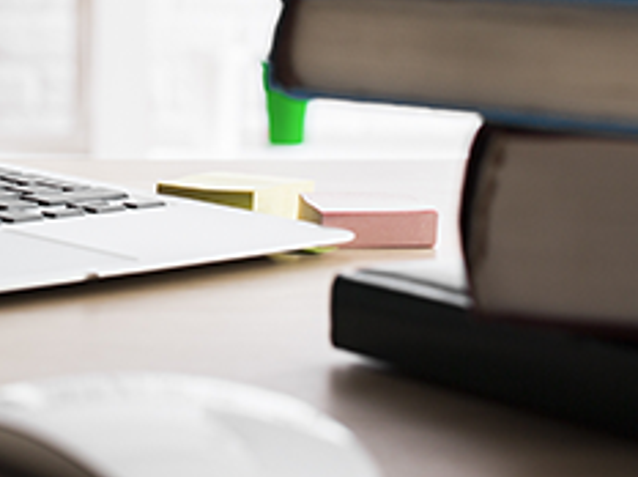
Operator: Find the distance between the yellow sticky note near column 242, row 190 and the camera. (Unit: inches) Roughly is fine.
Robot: Its depth is about 36 in.
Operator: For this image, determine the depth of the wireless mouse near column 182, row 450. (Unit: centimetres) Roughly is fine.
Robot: Close to 57 cm.
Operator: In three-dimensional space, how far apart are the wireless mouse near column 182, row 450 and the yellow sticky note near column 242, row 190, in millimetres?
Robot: The distance is about 360 mm.
